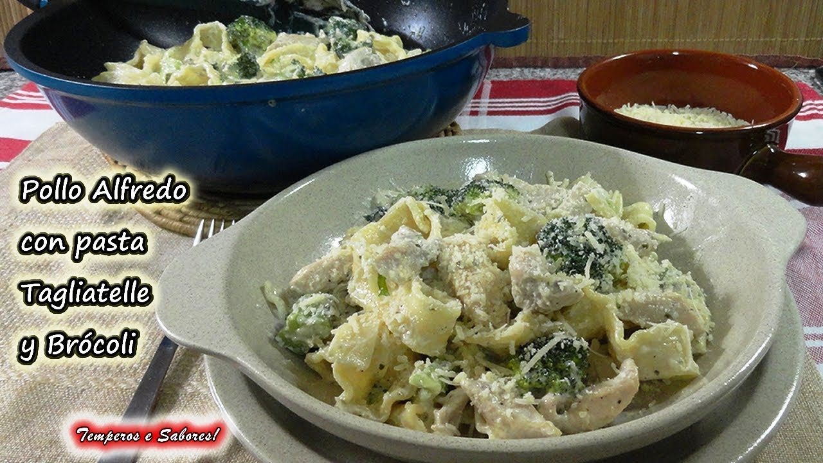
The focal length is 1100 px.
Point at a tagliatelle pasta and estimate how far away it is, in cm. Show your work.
Position in the image: (496, 310)
Edge pixels: (282, 317), (704, 304)
Span in pixels = sqrt((704 - 282)^2 + (317 - 304)^2) = 422 px
Real span ≈ 16.2 cm
Depth = focal length * real span / span in pixels = 1100 * 16.2 / 422 = 42.2 cm
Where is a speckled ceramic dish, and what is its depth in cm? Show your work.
Position in the image: (683, 447)
Edge pixels: (231, 426), (794, 397)
Span in pixels = sqrt((794 - 231)^2 + (426 - 397)^2) = 564 px
Real span ≈ 20.1 cm
Depth = focal length * real span / span in pixels = 1100 * 20.1 / 564 = 39.2 cm
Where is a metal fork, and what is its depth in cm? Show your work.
Position in the image: (155, 369)
Edge pixels: (117, 462), (215, 220)
Span in pixels = sqrt((215 - 117)^2 + (462 - 220)^2) = 261 px
Real span ≈ 10.5 cm
Depth = focal length * real span / span in pixels = 1100 * 10.5 / 261 = 44.3 cm
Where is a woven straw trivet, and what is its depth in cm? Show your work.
Position in the image: (206, 201)
Edge pixels: (140, 213), (461, 132)
Span in pixels = sqrt((461 - 140)^2 + (213 - 132)^2) = 331 px
Real span ≈ 17.1 cm
Depth = focal length * real span / span in pixels = 1100 * 17.1 / 331 = 56.8 cm
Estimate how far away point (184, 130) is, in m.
0.51
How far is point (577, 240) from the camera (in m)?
0.43
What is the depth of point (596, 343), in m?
0.43
